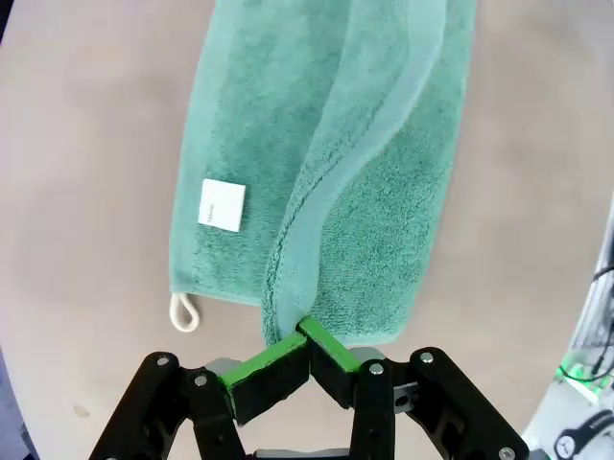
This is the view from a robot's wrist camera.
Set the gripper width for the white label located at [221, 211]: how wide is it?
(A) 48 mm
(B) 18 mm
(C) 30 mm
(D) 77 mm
C
